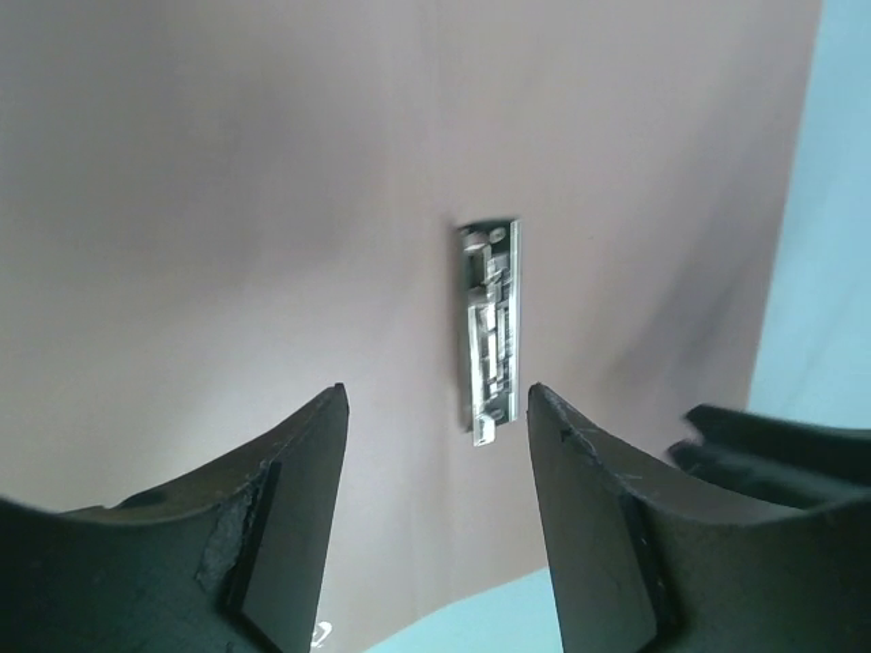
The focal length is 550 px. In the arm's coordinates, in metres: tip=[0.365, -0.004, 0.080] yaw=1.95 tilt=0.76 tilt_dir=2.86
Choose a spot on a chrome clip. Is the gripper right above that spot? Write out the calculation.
Chrome clip: pixel (491, 241)
Spot straight below the gripper: (339, 342)
Gap right in the picture ≈ 0.068 m
Gap up in the picture ≈ 0.033 m
Picture right, in the arm's axes = (cos(yaw), sin(yaw)) = (cos(1.95), sin(1.95)) = (-0.370, 0.929)
Picture up, in the arm's axes = (-sin(yaw), cos(yaw)) = (-0.929, -0.370)
Move = gap right × picture right + gap up × picture up = 0.068 × (-0.370, 0.929) + 0.033 × (-0.929, -0.370) = (-0.056, 0.051) m
Target = tip + move = (0.365, -0.004) + (-0.056, 0.051) = (0.309, 0.047) m
Distance to move = √((-0.056)² + 0.051²) = 0.076 m
Lined up (within 0.02 m)? 0.076 ≥ 0.02, so no
